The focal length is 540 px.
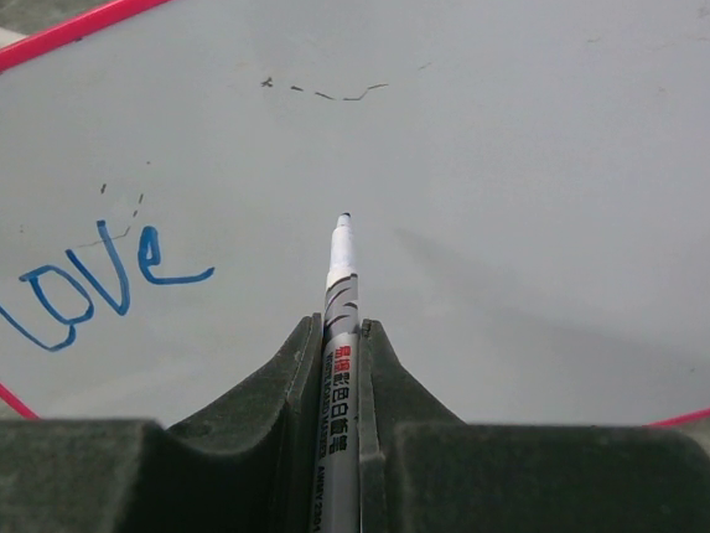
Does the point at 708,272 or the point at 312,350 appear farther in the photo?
the point at 708,272

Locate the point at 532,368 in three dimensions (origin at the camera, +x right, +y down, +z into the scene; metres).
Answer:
(0.092, 0.053, 0.277)

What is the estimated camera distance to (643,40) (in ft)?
0.61

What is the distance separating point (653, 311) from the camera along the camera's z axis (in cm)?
25.8

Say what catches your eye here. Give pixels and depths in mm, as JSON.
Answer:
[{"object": "marker", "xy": [340, 279], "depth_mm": 158}]

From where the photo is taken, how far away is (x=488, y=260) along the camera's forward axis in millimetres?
236

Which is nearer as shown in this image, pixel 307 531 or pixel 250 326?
pixel 307 531

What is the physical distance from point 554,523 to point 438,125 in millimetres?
184

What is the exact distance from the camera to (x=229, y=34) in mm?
179

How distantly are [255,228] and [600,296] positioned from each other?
0.530 ft

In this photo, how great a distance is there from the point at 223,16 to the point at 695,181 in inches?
7.68

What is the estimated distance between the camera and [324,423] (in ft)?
0.35

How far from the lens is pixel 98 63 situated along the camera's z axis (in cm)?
18.2

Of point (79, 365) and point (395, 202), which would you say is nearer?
point (395, 202)

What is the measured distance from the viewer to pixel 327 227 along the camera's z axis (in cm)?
22.2

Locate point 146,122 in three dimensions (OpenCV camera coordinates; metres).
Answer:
(-0.075, -0.052, 0.194)

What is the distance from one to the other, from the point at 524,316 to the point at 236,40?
0.17m

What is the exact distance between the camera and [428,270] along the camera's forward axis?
0.778 feet
